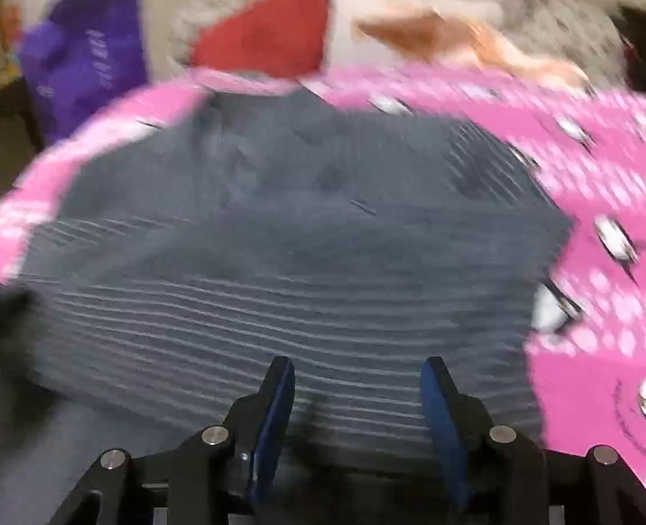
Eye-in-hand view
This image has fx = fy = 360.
Which is at a greater distance from the camera, the surface at <448, 166> or the surface at <415, 342>?
Answer:
the surface at <448, 166>
Report the depth value at the surface at <517, 189>. Give it in centimetres. Round it. Don't use digits.
Answer:
twenty centimetres
closest to cam between the surface at <579, 351> and the surface at <371, 59>?
Answer:
the surface at <579, 351>
What's the distance to the surface at <458, 438> from the camera position (centimetres)? Round it. Don't use digits.
Answer:
seven centimetres
Depth of the surface at <416, 404> from the viewer (centimetres)? Round it. Don't use digits.
Answer:
fourteen centimetres
Find the distance between the surface at <448, 166> and the surface at <416, 404>. Give it in centimetres. Round it. Don't use digits.
Answer:
sixteen centimetres
